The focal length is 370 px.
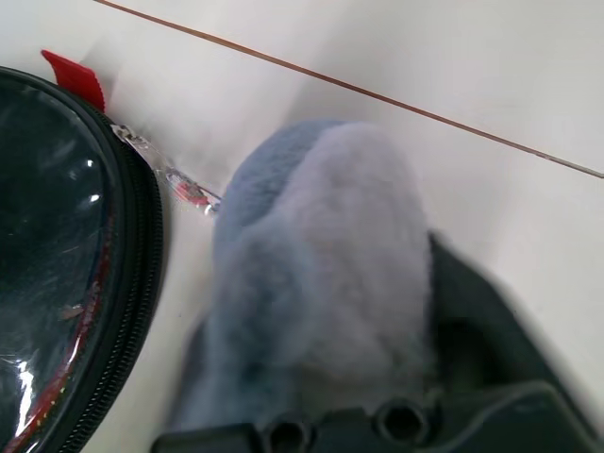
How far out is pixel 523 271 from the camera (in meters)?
0.142

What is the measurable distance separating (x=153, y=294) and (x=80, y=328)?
0.086ft

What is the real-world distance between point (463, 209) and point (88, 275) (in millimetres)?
146

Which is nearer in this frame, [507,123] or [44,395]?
[44,395]

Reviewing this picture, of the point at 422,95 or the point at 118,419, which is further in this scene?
the point at 422,95

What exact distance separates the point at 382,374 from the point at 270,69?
148mm

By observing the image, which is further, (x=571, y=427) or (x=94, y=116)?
(x=94, y=116)

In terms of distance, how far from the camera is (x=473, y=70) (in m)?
0.170

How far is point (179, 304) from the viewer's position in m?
0.139

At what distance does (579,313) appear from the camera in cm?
13.9

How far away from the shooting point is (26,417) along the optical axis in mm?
123

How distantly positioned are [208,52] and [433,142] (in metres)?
0.112

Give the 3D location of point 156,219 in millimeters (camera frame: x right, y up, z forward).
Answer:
(-55, 3, 146)

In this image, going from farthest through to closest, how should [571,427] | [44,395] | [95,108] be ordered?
[95,108], [44,395], [571,427]

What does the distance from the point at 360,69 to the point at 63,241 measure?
0.474 ft

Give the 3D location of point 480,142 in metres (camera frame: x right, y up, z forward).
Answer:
(0.079, 0.036, 0.159)

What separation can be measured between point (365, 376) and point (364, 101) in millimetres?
132

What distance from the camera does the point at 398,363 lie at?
0.063m

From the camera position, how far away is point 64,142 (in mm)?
149

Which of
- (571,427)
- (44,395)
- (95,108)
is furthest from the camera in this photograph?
(95,108)

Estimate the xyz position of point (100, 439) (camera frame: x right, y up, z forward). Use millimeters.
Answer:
(-67, -73, 126)

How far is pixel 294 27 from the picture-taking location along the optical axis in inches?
6.97

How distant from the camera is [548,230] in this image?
14.8 centimetres
